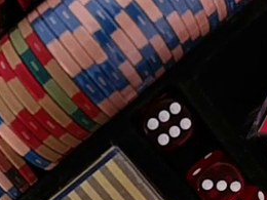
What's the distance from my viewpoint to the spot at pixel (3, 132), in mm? 84 millimeters.
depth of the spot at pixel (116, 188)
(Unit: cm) 10.4 centimeters.
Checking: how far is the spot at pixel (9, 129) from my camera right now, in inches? 3.3 inches.
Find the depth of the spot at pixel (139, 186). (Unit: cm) 10.4 centimeters.
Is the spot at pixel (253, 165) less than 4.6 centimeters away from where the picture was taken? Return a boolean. False
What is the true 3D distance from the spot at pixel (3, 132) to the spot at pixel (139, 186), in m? 0.044 meters.
